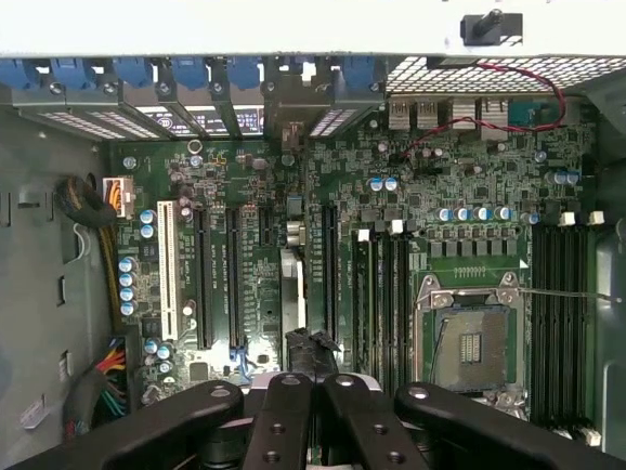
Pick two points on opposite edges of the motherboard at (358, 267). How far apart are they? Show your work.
Physical span ≈ 30.9 cm
Opposite edges: (121, 278), (587, 257)
Span in the image = √((587 - 121)² + (278 - 257)²) = 466 px
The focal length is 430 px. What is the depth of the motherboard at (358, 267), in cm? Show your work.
Depth = focal length × physical span / span in the image = 430 × 30.9 / 466 = 28.5 cm
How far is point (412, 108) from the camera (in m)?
0.267
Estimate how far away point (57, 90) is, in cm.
15.9
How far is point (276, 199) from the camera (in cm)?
27.6
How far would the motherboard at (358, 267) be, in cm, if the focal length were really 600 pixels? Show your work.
Depth = focal length × physical span / span in the image = 600 × 30.9 / 466 = 39.8 cm
